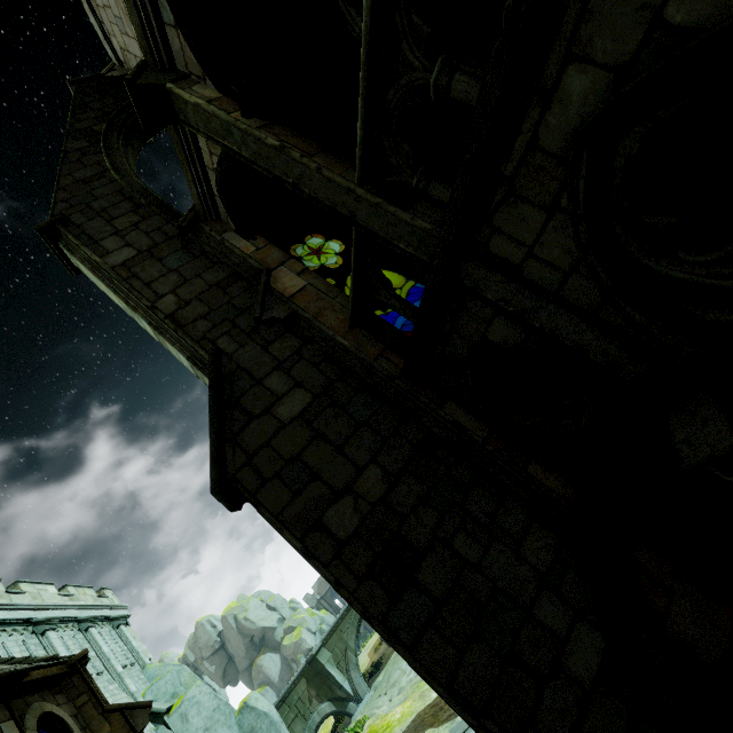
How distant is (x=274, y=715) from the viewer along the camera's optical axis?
59.8 feet

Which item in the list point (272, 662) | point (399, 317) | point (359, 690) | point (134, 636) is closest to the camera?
point (134, 636)

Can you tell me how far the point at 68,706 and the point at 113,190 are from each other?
1087 cm

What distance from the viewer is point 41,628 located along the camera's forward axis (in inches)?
600

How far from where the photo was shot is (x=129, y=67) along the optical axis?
11203mm

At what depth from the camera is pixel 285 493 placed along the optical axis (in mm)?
4812

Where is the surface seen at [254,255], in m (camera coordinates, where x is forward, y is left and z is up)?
(7.01, 2.14, 2.11)

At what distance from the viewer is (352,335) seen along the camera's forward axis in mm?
6125

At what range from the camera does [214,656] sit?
182ft

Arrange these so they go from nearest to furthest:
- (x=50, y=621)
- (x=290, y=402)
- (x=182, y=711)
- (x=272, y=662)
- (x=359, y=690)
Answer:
(x=290, y=402), (x=50, y=621), (x=182, y=711), (x=359, y=690), (x=272, y=662)

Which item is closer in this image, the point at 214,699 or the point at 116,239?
the point at 116,239

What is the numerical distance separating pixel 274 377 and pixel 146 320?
2.67m

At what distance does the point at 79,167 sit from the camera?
8.44m

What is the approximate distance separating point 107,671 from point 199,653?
5071cm

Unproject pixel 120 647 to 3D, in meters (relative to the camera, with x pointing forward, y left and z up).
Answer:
(19.52, 13.08, -14.97)

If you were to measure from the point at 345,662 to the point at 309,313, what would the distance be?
31331 millimetres

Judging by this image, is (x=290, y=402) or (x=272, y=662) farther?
(x=272, y=662)

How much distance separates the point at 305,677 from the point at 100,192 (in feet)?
107

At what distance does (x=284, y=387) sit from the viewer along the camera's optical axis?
5.65 m

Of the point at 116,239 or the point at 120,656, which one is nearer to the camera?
the point at 116,239

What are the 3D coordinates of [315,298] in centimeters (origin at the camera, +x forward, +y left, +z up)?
(652, 91, 121)

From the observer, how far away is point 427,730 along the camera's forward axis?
13.6 metres

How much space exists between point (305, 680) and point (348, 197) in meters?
33.8
